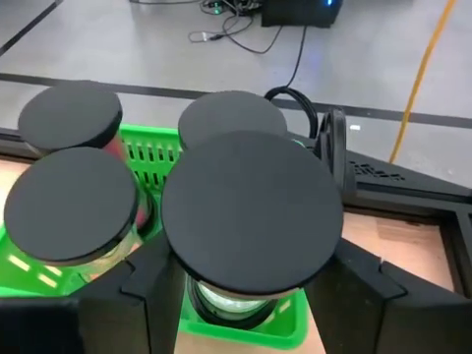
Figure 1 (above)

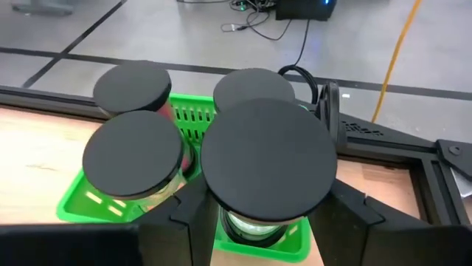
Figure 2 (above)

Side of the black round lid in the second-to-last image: left.
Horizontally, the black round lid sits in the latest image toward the left.
